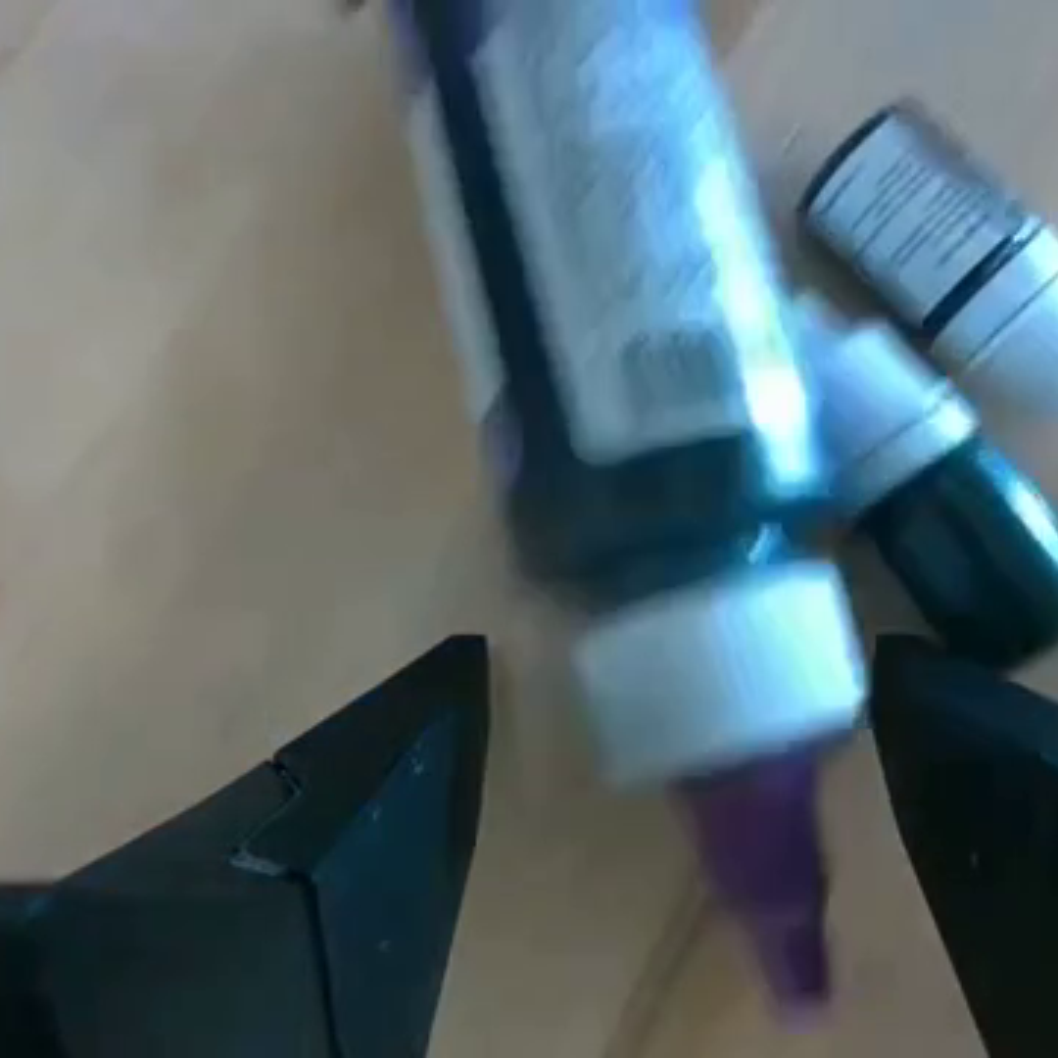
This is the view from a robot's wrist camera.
Measure the width of the collar located at (706, 648) from the image.
=> 0.015m
wondering how long the collar located at (706, 648) is
=> 0.024m
What's the range from the camera to the collar located at (706, 648)?
=> 0.082m
